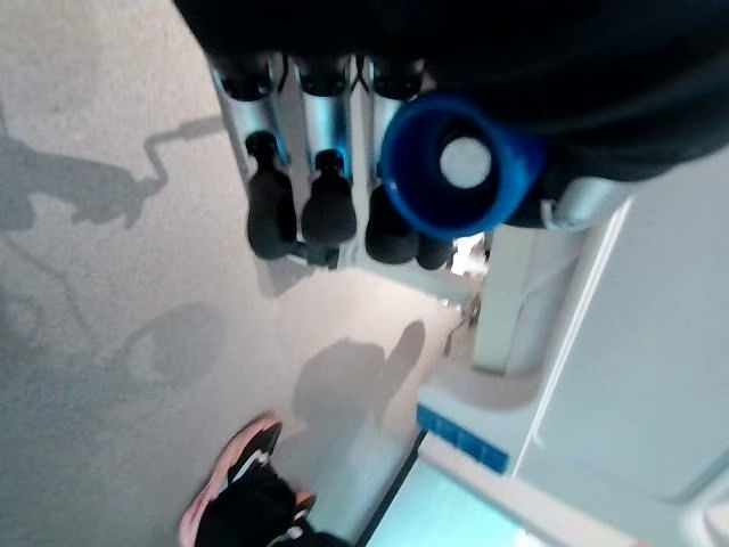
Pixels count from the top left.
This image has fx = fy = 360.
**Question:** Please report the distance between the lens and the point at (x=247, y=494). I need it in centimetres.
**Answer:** 74.9 cm

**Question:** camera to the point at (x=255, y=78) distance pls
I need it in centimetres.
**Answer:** 10.0 cm

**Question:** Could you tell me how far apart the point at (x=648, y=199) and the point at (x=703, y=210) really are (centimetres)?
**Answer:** 2.9 cm

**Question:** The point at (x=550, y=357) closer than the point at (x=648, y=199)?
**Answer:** no

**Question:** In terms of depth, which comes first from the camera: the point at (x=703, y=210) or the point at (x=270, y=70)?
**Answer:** the point at (x=270, y=70)

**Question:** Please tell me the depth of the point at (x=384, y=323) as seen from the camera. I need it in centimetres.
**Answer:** 115.9 cm

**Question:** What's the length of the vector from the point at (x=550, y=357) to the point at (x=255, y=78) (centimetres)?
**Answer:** 30.7 cm

